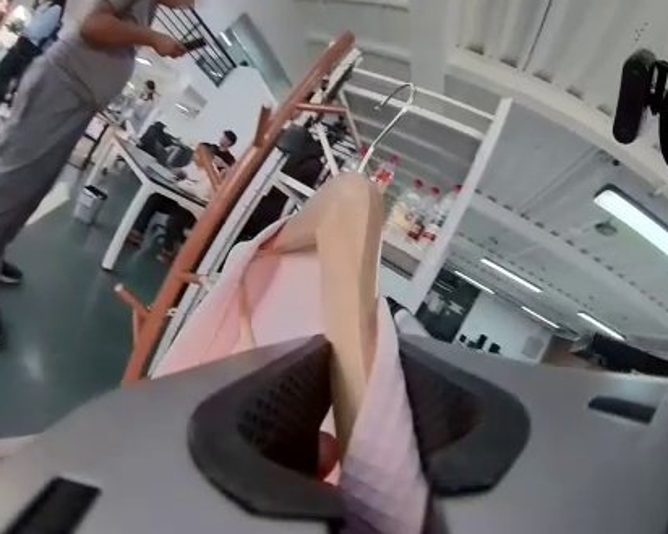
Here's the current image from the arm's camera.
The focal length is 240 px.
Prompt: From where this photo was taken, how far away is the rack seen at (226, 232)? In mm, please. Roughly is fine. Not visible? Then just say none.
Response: 747

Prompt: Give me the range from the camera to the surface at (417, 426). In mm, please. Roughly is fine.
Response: 98

